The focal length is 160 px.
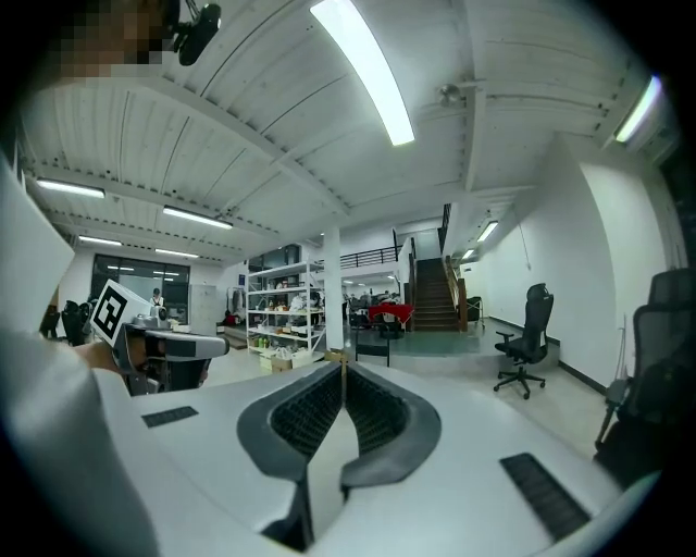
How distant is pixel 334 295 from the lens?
2.91 metres

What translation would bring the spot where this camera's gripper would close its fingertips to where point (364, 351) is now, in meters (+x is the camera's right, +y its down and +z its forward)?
(0.281, 0.972, 2.153)

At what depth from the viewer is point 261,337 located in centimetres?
336.4

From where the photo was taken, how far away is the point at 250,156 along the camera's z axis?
1.51m

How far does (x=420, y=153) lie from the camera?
1621 millimetres

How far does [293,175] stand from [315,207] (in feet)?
3.62

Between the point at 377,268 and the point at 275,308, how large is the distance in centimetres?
645.0

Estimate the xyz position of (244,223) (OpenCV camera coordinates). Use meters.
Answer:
(-2.104, -1.189, 2.995)

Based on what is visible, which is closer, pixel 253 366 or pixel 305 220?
pixel 253 366

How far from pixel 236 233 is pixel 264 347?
280.9 cm

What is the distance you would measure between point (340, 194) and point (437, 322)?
386.8 centimetres

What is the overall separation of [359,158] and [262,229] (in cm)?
264.1

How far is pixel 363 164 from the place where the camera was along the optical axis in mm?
1859

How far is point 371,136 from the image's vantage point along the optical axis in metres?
1.42

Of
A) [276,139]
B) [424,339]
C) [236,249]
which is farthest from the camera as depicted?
[236,249]

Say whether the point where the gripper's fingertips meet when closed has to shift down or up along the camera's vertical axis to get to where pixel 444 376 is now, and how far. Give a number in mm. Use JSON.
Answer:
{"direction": "down", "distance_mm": 1306}

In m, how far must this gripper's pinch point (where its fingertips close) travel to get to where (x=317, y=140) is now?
2.10

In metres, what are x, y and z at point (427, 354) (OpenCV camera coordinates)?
(1.282, 1.144, 2.297)

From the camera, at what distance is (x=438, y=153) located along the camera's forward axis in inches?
61.93

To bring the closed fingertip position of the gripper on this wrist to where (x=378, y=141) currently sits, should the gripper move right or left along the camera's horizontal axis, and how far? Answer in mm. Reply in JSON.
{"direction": "right", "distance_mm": 375}

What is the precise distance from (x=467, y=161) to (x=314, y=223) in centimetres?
280.4

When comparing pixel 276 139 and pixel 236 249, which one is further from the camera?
pixel 236 249

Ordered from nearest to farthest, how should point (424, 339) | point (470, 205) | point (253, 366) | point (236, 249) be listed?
point (470, 205), point (253, 366), point (424, 339), point (236, 249)

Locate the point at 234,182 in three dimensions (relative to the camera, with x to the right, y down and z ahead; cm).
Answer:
(-159.5, -141.5, 188.3)

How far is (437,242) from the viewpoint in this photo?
8.02m

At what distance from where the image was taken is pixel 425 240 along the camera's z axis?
8.28 meters

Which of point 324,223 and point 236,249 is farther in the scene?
point 236,249
